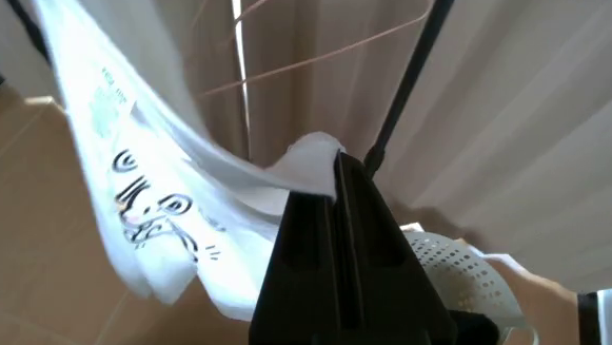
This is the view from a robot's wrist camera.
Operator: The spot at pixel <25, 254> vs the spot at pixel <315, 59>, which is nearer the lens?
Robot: The spot at pixel <315, 59>.
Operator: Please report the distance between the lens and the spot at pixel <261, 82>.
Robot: About 98 centimetres.
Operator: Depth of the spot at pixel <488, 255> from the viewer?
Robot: About 142 centimetres.
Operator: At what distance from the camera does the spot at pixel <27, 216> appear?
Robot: About 137 centimetres.
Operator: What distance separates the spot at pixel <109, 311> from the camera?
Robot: About 123 centimetres.
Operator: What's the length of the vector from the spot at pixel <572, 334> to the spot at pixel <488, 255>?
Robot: About 42 centimetres.
